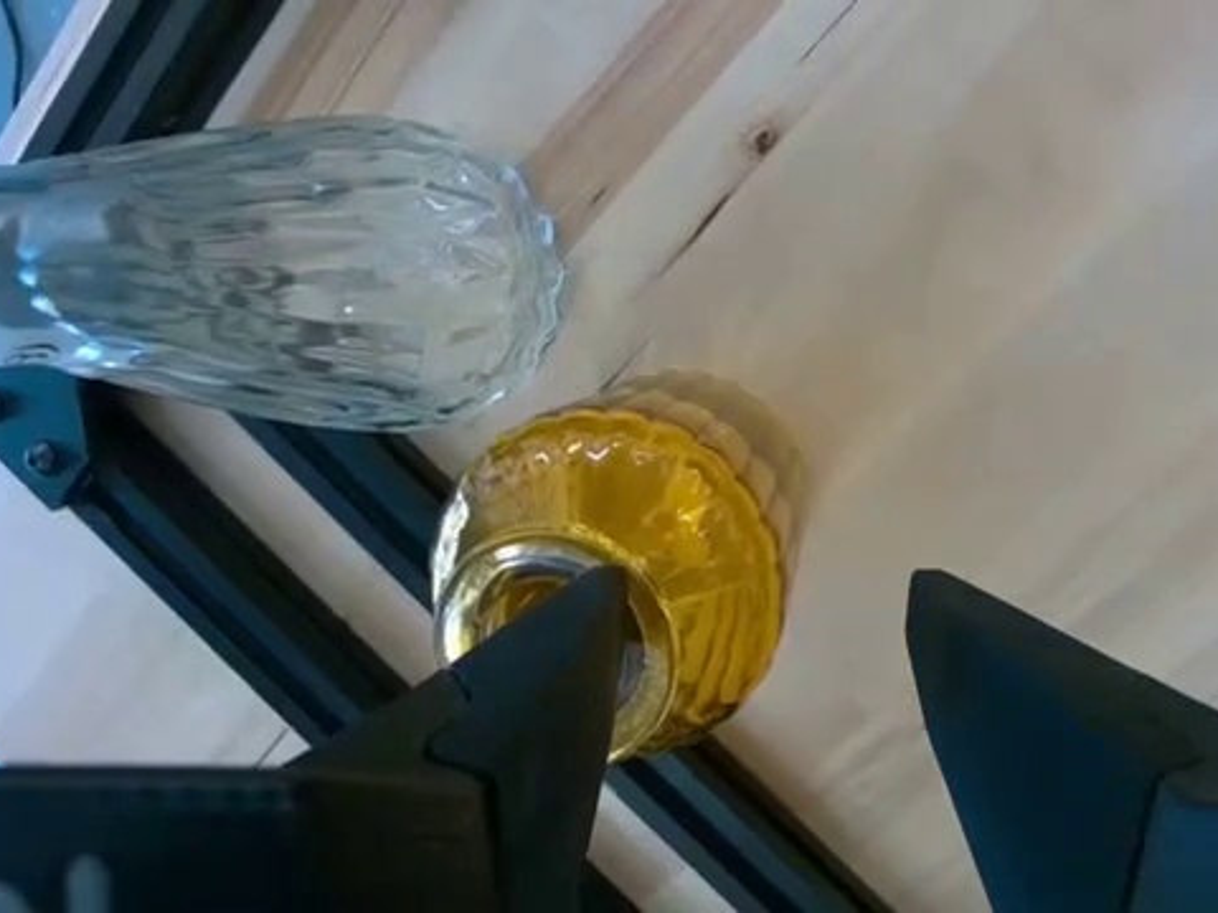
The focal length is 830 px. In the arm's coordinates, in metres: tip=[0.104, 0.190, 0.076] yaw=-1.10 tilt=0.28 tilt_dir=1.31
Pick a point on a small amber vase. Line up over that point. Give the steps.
Small amber vase: pixel (643, 480)
Where the gripper would land: (826, 480)
Offset right in the image ~ -0.020 m
Offset up in the image ~ 0.015 m
Image right, in the arm's axes = (cos(yaw), sin(yaw)) = (cos(-1.10), sin(-1.10)) = (0.454, -0.891)
Image up, in the arm's axes = (-sin(yaw), cos(yaw)) = (0.891, 0.454)
Move = offset right * image right + offset up * image up = -0.020 * (0.454, -0.891) + 0.015 * (0.891, 0.454) = (0.004, 0.025) m
Goal = tip + move = (0.104, 0.190) + (0.004, 0.025) = (0.108, 0.215) m
Distance to move = sqrt(0.004**2 + 0.025**2) = 0.025 m
Already lined up (within 0.02 m)? 0.025 >= 0.02, so no
